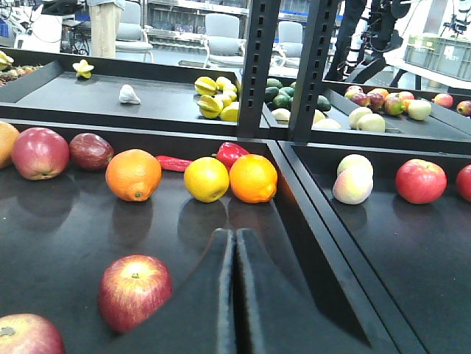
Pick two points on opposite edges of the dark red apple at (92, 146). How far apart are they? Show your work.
Physical size ≈ 6.9 cm
Endpoints: (80, 166), (100, 136)
Apparent size = √((100 − 80)² + (166 − 136)²) = 36 px
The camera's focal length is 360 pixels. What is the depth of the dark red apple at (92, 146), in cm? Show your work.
Depth = focal length × physical size / apparent size = 360 × 6.9 / 36 = 69.0 cm
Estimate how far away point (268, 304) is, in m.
0.075
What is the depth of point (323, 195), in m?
0.648
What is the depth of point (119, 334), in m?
0.404
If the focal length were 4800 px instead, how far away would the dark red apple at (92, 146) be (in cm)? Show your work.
Depth = focal length × physical size / apparent size = 4800 × 6.9 / 36 = 920.0 cm
